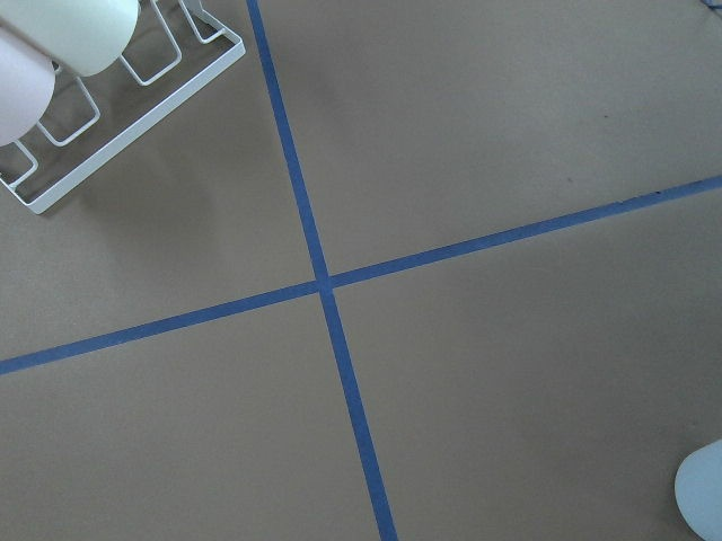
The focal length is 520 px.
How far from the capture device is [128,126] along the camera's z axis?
1.450ft

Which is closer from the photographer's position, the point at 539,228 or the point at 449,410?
the point at 449,410

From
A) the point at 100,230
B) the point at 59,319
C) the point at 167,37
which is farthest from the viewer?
the point at 167,37

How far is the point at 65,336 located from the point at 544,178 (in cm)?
37.7

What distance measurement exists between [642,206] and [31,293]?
18.29 inches

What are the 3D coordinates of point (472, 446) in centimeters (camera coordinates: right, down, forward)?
(7.1, 11.2, 33.7)

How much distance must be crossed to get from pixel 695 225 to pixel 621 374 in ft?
0.439

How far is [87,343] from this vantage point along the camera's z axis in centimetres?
37.4

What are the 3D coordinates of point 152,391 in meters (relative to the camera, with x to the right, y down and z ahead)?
(-0.143, 0.081, 0.359)

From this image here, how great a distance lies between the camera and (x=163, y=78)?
0.459m

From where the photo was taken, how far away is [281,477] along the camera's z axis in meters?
0.335

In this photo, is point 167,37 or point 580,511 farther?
point 167,37

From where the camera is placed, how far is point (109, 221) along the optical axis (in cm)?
41.1

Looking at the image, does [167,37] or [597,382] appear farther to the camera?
[167,37]

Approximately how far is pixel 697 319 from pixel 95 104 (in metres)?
0.489

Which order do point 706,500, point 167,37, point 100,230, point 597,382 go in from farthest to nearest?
point 167,37, point 100,230, point 597,382, point 706,500

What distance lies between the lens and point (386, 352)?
14.29 inches

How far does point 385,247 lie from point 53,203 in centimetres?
26.8

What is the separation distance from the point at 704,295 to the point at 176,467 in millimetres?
379

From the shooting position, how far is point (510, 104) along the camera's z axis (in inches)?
17.30

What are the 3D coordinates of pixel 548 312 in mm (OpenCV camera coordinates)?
(132, 28, 369)

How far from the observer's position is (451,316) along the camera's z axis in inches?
14.60

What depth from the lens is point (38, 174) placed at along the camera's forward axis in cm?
42.7
